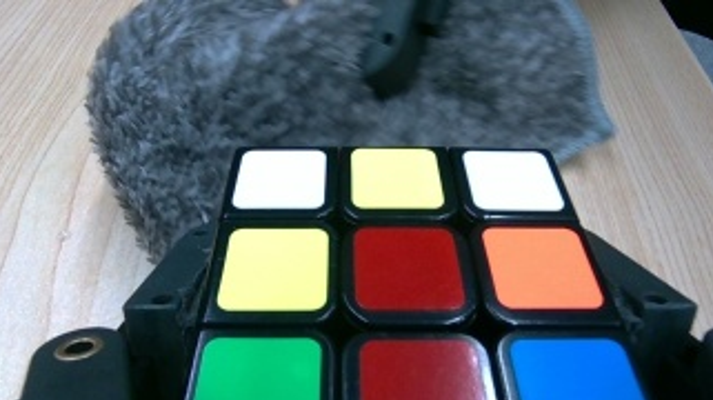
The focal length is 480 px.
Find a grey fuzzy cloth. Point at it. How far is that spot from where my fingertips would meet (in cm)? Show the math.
Where the fingertips would meet: pixel (394, 275), depth ~ 11.2 cm
Grey fuzzy cloth: pixel (225, 74), depth ~ 11.2 cm
Ahead = object depth - fingertip depth = 11.2 - 11.2 = 0.0 cm
Right of the fingertips ~ -3.9 cm
Down from the fingertips ~ -4.7 cm
Total distance = sqrt(ahead**2 + right**2 + down**2) = sqrt(0.0**2 + (-3.9)**2 + (-4.7)**2) = 6.1 cm
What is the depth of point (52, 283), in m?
0.139
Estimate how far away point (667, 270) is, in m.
0.144
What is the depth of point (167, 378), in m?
0.072
